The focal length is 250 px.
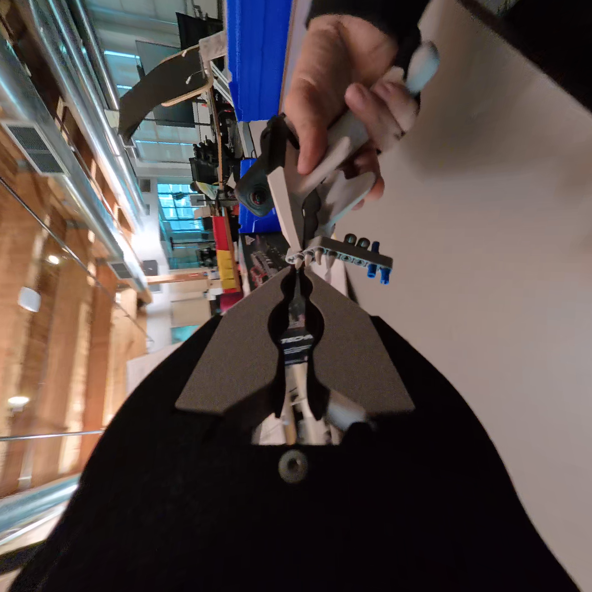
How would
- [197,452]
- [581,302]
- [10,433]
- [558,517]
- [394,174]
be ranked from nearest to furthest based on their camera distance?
[197,452]
[581,302]
[558,517]
[394,174]
[10,433]

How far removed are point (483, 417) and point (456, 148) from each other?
23.6cm

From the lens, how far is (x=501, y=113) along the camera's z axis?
17.9cm

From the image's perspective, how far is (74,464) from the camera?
153.82 inches

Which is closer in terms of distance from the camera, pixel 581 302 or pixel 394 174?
pixel 581 302

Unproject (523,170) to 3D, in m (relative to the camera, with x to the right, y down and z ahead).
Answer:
(0.157, -0.087, 0.171)

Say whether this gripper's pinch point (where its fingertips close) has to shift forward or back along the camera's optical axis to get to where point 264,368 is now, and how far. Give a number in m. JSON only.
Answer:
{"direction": "back", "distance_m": 0.077}

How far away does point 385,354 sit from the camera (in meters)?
0.08

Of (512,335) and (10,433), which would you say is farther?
(10,433)

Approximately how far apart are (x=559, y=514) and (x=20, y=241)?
16.183 feet

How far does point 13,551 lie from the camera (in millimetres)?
648

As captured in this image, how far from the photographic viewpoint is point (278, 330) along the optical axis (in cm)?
10.1

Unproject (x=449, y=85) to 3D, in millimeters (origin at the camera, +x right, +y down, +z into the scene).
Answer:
(131, -180, 213)

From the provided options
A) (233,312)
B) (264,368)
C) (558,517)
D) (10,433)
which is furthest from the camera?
(10,433)

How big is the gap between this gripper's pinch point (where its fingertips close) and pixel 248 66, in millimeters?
630

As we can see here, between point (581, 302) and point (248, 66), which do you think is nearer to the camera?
point (581, 302)

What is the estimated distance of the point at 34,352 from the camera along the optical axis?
11.678 feet

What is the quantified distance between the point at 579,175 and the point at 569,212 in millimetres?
21

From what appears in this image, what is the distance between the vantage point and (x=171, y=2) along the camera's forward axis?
16.032 feet

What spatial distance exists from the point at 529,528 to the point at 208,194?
4.69m

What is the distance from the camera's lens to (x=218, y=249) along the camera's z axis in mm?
2264

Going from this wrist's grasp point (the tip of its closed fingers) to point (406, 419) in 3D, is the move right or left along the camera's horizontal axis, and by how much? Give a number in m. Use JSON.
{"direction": "right", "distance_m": 0.028}

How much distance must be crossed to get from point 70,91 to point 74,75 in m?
0.37

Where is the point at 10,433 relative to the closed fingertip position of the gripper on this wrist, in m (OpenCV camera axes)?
(-3.445, 1.675, 2.843)

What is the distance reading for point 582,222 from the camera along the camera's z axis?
0.15 metres

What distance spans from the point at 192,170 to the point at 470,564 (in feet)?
15.54

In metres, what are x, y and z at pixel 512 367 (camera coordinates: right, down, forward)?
(0.168, 0.055, 0.193)
